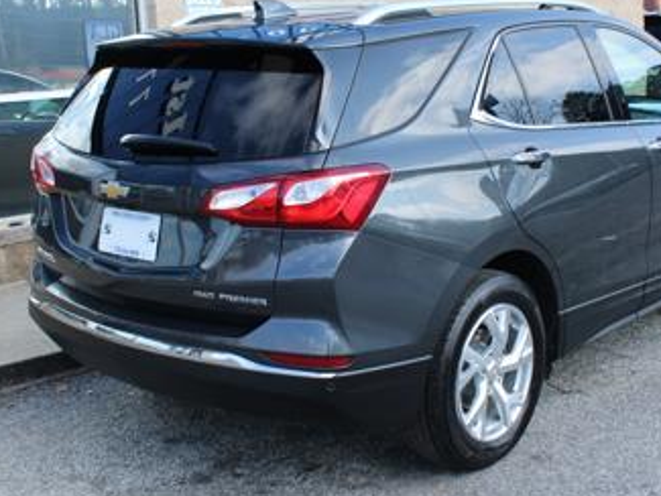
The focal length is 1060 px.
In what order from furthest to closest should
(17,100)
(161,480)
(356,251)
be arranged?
(17,100) > (161,480) > (356,251)

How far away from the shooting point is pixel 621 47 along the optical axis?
511 cm

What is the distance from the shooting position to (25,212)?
775 centimetres

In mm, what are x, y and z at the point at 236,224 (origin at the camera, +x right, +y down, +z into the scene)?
(-307, -78, 3506)

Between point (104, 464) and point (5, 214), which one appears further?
point (5, 214)

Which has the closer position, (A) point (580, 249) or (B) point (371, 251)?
(B) point (371, 251)

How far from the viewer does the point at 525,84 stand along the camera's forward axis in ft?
14.3

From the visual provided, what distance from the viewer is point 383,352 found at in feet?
11.8

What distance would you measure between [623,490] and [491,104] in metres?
1.54

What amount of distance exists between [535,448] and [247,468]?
1164 millimetres

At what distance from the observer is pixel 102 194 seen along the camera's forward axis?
3.90 metres

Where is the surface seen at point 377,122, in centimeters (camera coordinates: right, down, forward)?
(16, -44, 368)

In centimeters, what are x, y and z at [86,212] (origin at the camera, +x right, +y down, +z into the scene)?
(-92, -14, 404)

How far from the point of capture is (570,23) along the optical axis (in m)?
4.77

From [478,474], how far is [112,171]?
70.4 inches

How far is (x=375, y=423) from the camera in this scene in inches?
144

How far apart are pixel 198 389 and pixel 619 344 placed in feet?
9.20

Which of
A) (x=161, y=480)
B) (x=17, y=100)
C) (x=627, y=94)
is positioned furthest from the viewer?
(x=17, y=100)

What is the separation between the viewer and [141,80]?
4.12 m

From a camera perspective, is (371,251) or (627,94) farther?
(627,94)

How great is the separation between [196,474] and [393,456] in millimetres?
778

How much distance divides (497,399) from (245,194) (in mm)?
1342

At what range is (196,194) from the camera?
356cm
